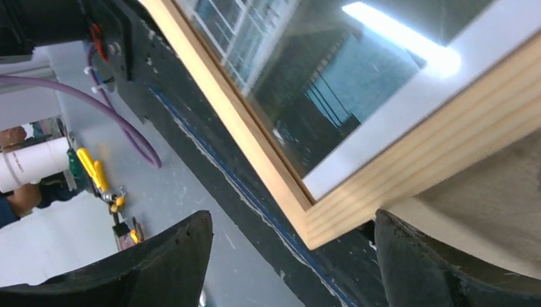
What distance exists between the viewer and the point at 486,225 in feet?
0.431

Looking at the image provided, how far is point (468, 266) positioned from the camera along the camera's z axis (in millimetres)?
79

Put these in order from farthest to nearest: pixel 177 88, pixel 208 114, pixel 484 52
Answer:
1. pixel 177 88
2. pixel 208 114
3. pixel 484 52

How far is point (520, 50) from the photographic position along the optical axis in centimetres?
9.2

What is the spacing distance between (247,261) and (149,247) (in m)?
0.236

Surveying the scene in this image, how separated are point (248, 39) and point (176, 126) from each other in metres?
0.172

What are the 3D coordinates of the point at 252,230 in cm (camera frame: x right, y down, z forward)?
(-1.5, 6.5, 29.3)

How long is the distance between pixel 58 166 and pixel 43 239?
1964 mm

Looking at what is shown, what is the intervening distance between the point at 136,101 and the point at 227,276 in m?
0.217

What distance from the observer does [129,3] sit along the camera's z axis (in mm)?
324

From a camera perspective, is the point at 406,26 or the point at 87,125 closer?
the point at 406,26

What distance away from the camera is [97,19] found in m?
0.370

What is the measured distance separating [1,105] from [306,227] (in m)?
0.838

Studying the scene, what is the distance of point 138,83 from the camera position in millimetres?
370

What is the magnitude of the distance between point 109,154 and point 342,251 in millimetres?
497

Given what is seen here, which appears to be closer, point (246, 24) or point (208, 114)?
point (246, 24)

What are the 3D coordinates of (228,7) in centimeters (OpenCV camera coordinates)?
(-2.3, -8.0, 19.2)

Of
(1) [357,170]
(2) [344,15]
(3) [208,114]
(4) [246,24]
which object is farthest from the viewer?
(3) [208,114]

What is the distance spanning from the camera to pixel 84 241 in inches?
98.59

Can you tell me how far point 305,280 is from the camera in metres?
0.257

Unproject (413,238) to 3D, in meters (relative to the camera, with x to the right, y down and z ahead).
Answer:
(0.044, 0.026, 0.102)

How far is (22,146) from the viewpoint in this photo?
0.836 metres

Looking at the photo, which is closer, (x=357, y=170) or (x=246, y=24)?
(x=357, y=170)
